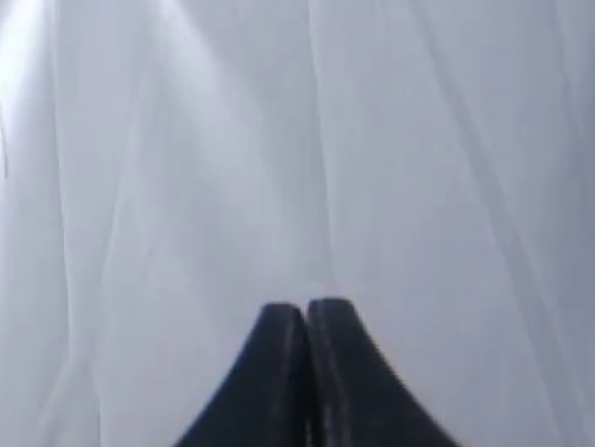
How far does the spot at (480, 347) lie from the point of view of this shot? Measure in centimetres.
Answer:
71.5
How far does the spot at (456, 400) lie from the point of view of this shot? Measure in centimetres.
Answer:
71.6
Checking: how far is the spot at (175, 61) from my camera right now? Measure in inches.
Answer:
31.0
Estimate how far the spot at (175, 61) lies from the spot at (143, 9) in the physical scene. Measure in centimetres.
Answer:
6.6
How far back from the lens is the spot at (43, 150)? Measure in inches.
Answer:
31.7
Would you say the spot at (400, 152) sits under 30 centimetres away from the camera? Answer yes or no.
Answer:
no
